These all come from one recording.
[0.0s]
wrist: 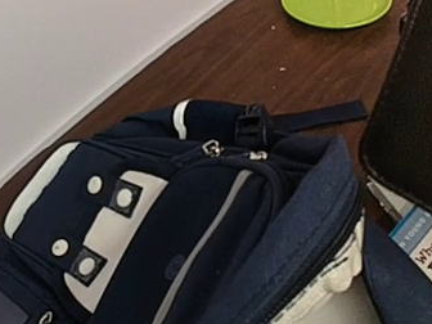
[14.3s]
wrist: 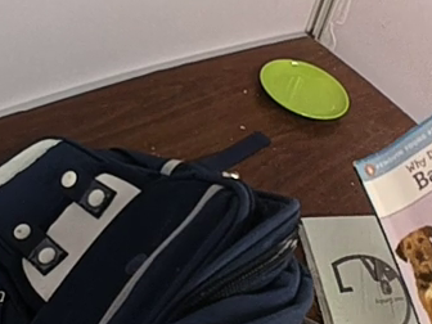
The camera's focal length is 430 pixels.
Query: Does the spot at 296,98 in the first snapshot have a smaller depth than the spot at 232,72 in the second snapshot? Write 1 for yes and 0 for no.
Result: 1
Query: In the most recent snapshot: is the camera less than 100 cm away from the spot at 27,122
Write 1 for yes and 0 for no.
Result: 1
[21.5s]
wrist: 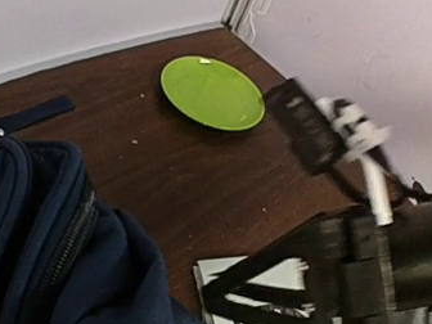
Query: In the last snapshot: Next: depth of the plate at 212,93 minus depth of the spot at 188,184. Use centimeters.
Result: 11.8 cm
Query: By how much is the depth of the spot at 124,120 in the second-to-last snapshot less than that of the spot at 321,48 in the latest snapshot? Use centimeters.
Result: 16.3 cm
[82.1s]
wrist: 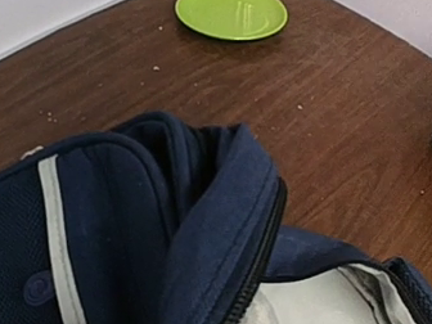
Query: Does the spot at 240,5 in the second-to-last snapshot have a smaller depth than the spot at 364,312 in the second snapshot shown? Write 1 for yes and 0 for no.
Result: 0
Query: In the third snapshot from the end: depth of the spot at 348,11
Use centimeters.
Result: 84.3 cm
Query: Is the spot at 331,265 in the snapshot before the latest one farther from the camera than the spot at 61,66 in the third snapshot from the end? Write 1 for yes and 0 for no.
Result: 0
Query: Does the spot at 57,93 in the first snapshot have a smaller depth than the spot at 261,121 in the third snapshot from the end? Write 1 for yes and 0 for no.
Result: 1
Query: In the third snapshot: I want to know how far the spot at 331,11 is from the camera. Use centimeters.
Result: 69.3 cm
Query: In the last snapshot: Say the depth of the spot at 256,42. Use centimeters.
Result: 54.8 cm
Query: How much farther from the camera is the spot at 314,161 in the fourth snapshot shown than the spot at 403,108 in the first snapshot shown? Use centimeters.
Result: 24.3 cm
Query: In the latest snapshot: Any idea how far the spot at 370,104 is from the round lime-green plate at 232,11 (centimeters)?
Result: 23.1 cm
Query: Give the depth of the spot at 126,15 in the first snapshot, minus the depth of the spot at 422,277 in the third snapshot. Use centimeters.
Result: 34.7 cm
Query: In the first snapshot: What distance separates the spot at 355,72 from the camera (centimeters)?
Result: 47.6 cm
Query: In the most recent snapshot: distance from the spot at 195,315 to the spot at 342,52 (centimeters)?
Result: 52.3 cm
